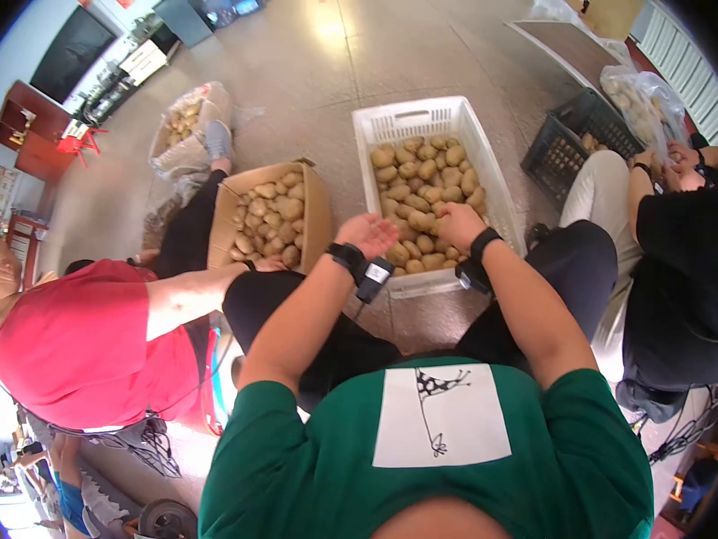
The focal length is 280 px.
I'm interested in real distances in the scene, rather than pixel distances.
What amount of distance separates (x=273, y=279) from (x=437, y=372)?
1.019 ft

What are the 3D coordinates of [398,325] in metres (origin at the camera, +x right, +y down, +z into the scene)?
(0.113, 0.158, 0.769)

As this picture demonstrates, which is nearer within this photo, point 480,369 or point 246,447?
point 246,447

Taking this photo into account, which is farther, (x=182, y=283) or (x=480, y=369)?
(x=182, y=283)

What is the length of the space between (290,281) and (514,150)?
875 mm

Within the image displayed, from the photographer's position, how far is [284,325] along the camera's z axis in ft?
1.139

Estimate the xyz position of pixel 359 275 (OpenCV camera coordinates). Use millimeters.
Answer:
(1, 8, 409)

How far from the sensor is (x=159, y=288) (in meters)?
0.395

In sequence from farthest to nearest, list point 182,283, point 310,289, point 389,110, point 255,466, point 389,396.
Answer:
point 389,110, point 182,283, point 310,289, point 389,396, point 255,466

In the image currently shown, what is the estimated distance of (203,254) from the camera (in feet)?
2.323

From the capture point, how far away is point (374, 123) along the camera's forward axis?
0.676 meters

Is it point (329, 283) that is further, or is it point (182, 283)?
point (182, 283)

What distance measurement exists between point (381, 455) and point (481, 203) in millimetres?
621

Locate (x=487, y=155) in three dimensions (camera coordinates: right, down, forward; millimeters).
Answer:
(300, -265, 552)

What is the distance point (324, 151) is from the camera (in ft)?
3.158

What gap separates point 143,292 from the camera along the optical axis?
0.365 meters

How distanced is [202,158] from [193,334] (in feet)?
2.802

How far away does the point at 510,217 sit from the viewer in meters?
0.518

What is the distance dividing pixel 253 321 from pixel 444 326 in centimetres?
51.7

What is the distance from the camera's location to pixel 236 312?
1.444 ft

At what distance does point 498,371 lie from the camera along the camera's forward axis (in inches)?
10.57

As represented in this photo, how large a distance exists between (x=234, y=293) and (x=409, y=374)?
0.318 m

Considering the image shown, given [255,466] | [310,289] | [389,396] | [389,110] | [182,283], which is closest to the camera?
[255,466]
